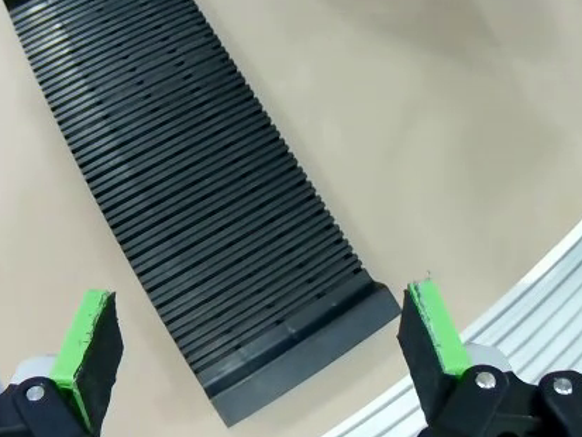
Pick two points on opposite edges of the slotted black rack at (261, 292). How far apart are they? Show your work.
Real size ≈ 17.6 cm
Edges: (101, 210), (263, 109)
Size in the image = √((263 − 101)² + (210 − 109)²) = 191 px
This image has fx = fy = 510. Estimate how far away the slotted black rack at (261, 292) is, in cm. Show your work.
Depth = focal length × real size ÷ size in the image = 510 × 17.6 ÷ 191 = 47.0 cm
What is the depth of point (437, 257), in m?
0.489
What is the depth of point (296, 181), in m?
0.466
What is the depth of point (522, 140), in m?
0.548
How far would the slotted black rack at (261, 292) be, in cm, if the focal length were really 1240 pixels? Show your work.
Depth = focal length × real size ÷ size in the image = 1240 × 17.6 ÷ 191 = 114.3 cm
